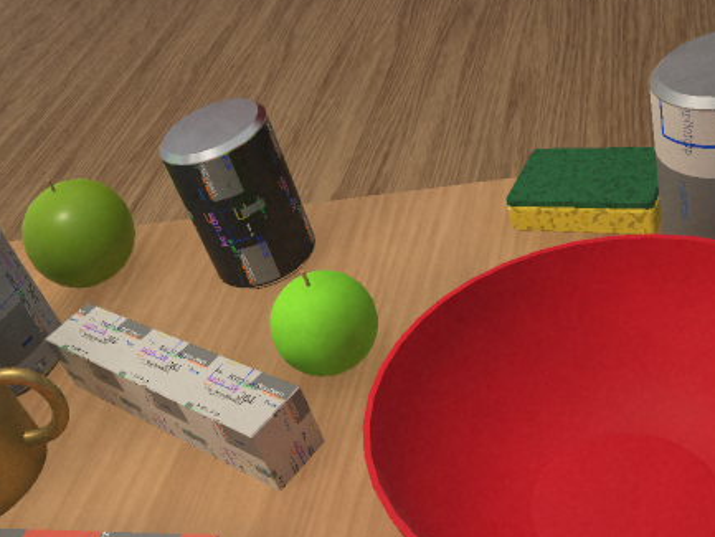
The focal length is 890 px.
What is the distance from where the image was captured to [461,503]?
0.400m

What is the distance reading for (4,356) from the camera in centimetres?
57.1

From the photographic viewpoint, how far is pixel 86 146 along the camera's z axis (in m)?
2.523

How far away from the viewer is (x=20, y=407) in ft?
1.731

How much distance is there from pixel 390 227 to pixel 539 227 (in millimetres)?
106

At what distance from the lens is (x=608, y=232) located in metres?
0.549

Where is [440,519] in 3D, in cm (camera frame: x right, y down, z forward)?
(3.6, 10.9, 38.3)

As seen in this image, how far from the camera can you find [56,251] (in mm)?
631

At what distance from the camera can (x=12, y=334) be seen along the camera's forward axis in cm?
57.1

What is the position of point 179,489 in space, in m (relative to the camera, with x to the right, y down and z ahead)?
(-0.099, 0.123, 0.482)

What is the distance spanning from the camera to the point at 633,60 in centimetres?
198.4

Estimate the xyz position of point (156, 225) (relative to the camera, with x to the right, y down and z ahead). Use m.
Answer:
(-0.166, -0.035, 0.726)

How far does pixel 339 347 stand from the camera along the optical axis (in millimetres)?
488
